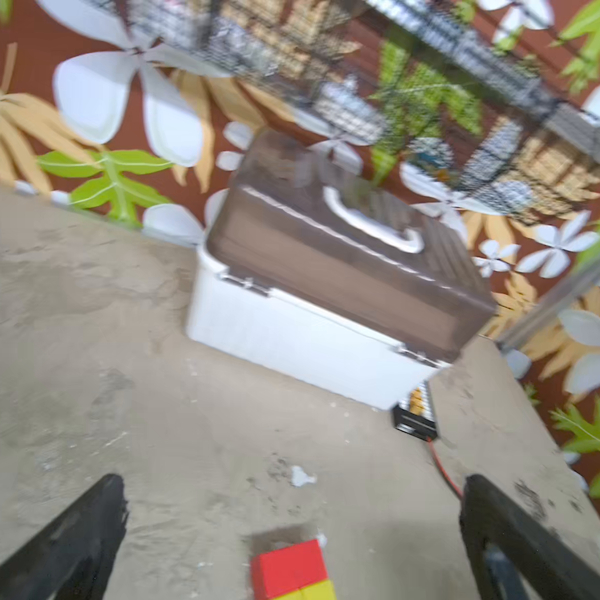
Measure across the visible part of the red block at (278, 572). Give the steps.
Actual size ~ 6.4 cm
Edge pixels: (252, 583), (322, 555)
Size in the image = sqrt((322 - 252)**2 + (583 - 555)**2) = 75 px
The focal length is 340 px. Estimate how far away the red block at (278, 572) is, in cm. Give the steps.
Distance = focal length * actual size / size in the image = 340 * 6.4 / 75 = 29.0 cm
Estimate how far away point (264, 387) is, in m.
0.44
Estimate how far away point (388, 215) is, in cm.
41.0
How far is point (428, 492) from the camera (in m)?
0.45
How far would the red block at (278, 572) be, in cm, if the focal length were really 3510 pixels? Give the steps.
Distance = focal length * actual size / size in the image = 3510 * 6.4 / 75 = 299.5 cm
